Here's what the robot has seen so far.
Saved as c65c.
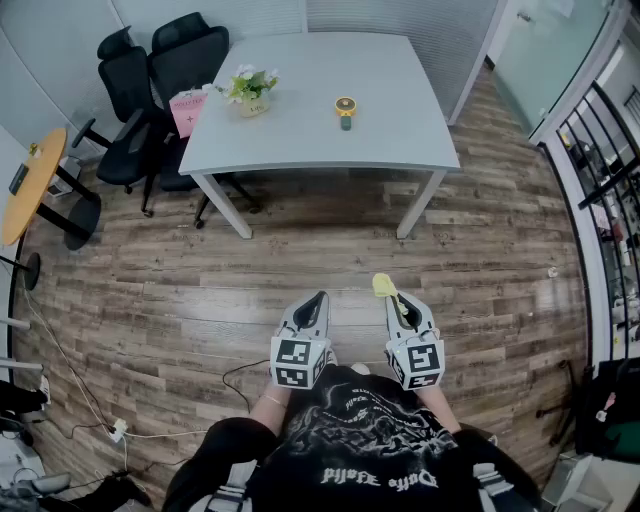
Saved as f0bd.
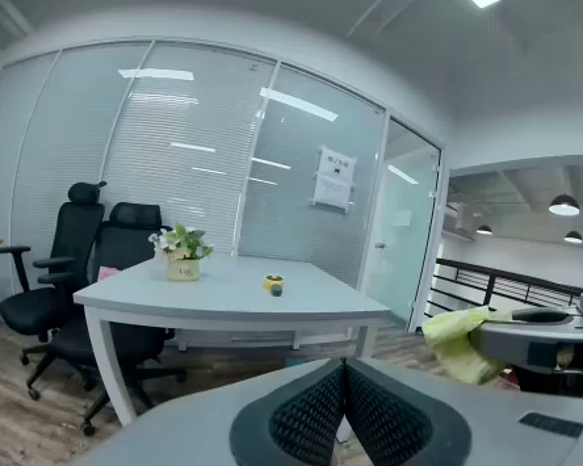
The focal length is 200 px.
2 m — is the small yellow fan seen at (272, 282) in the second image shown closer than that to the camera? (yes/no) yes
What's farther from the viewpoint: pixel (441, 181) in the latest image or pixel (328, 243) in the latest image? pixel (441, 181) in the latest image
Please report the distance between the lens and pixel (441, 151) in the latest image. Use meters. 2.05
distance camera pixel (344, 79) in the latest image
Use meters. 1.69
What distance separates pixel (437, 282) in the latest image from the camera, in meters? 2.21
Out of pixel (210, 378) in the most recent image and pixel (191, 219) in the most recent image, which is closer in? pixel (210, 378) in the most recent image
